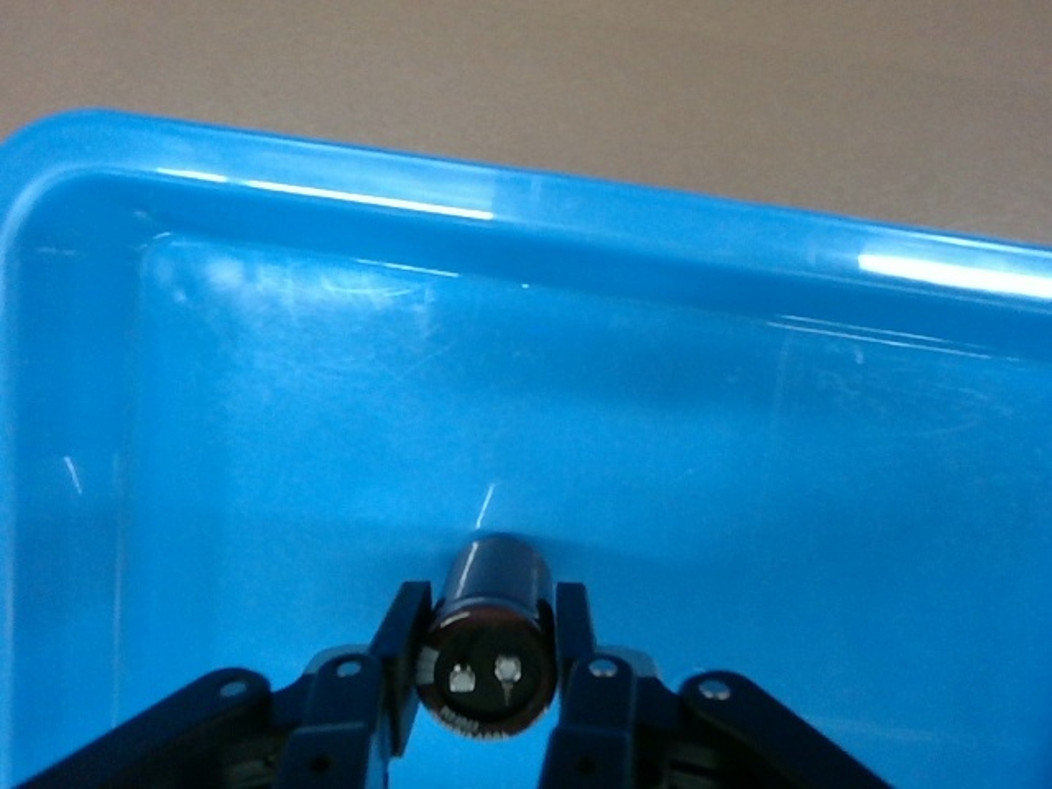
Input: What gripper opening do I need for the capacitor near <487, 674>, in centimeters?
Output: 3 centimeters
